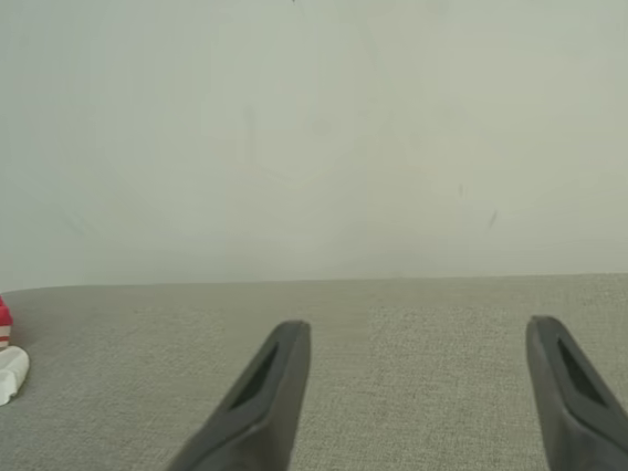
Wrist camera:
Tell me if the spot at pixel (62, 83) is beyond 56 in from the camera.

No

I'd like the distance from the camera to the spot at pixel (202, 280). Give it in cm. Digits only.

74.3

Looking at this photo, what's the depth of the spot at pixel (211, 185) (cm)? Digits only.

68.4

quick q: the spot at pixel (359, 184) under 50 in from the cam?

Yes

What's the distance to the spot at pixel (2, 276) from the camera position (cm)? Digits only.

89.0

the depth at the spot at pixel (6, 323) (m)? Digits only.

0.463

